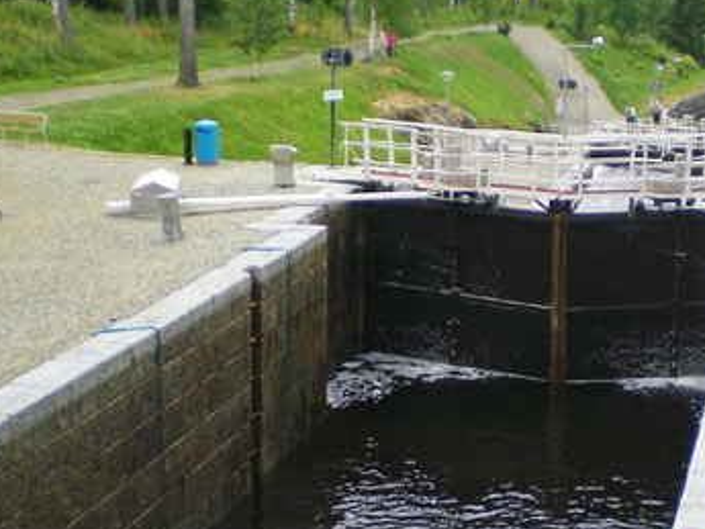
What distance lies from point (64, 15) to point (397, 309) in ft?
76.9

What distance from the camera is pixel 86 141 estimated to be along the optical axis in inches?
1212

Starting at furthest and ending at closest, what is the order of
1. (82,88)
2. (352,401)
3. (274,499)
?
(82,88) → (352,401) → (274,499)

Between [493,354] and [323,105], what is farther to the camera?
[323,105]

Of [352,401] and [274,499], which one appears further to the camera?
[352,401]

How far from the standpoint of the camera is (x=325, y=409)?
2161 cm

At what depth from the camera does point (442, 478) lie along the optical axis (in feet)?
60.8

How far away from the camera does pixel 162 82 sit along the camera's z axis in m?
39.8

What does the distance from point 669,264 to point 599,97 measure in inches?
1624

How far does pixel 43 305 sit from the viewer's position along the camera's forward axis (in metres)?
17.3

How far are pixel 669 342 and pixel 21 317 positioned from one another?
433 inches

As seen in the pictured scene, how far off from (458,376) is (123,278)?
279 inches

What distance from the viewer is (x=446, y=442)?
20.2 m

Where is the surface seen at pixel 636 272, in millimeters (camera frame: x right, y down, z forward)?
(4634, 127, 23242)

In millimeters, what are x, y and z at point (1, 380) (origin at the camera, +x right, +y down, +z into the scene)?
(-3381, 1136, 14206)

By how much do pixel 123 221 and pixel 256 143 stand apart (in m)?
12.3

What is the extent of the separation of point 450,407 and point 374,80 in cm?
2472

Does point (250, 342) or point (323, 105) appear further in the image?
point (323, 105)

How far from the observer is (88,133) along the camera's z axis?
31.1 metres

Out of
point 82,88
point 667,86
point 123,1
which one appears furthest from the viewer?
point 667,86

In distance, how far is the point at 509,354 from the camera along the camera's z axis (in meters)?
23.7

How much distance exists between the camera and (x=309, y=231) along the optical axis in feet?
69.8

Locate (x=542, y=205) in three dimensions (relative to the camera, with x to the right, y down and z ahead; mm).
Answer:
(3100, -967, 23397)
